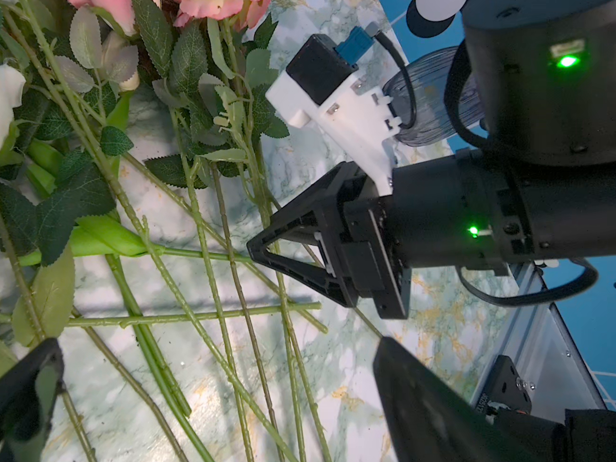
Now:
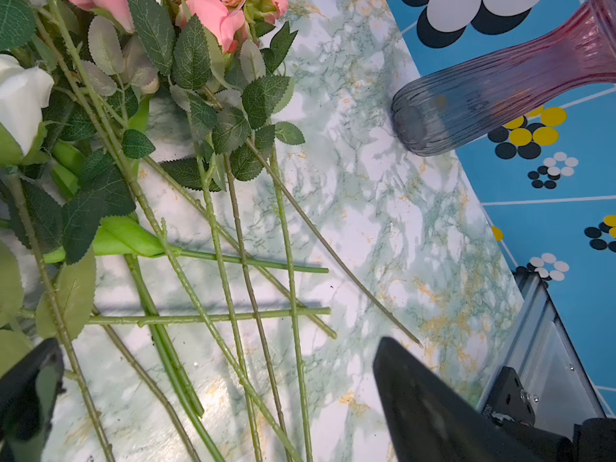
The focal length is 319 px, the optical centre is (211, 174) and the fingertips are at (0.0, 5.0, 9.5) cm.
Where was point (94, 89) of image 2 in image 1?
[69, 86]
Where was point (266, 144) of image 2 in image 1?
[252, 139]
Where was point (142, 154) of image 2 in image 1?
[120, 150]
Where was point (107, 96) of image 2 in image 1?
[84, 92]
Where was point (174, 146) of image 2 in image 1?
[157, 143]
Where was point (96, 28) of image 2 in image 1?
[77, 23]
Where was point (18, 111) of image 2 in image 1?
out of view
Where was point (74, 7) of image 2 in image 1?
[48, 2]
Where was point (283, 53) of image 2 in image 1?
[264, 45]
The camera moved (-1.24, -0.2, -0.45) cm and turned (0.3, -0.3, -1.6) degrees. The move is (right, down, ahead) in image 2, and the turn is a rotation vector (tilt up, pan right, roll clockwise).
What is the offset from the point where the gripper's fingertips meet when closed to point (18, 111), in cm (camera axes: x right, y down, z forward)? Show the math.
Same point in image 1: out of view, so can't triangulate
Depth by eye ~ 17.5 cm
Right of the camera ~ -10.7 cm
Down from the camera ~ -3.2 cm
Offset = (right, down, depth) - fingertips = (-10.7, -3.2, 17.5) - (0.0, 5.0, 9.5) = (-10.7, -8.2, 8.0) cm
Between the fingers? no
